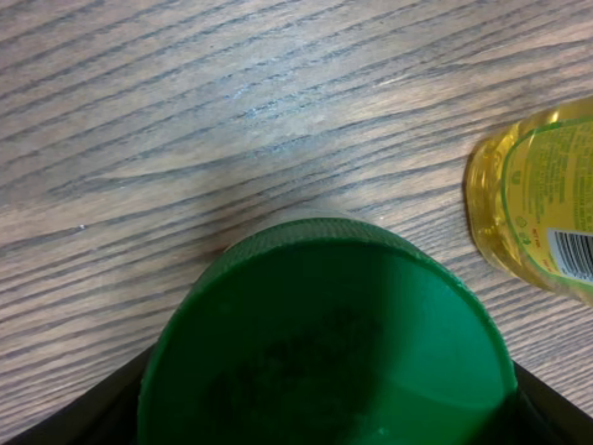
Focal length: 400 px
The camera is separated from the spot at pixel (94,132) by 0.142 meters.
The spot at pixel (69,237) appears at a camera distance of 0.145 meters.
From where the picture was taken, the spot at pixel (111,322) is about 0.148 meters away.
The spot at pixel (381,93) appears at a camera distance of 0.150 meters.
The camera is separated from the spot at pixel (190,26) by 0.142 meters.
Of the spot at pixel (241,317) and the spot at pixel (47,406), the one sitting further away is the spot at pixel (47,406).
